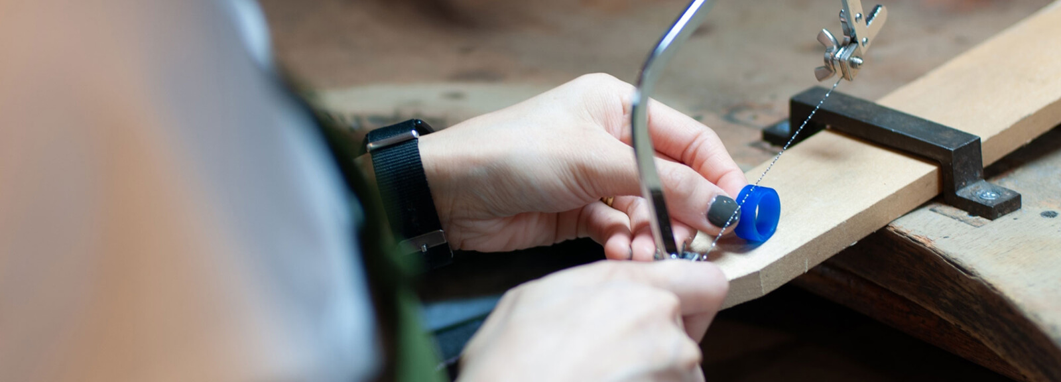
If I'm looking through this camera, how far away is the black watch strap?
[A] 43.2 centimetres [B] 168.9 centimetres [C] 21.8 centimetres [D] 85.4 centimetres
[A] 43.2 centimetres
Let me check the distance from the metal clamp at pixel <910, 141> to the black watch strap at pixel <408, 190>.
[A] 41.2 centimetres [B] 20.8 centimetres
[B] 20.8 centimetres
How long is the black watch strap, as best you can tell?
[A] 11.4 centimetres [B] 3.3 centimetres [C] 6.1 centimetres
[C] 6.1 centimetres
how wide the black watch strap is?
2.0 centimetres
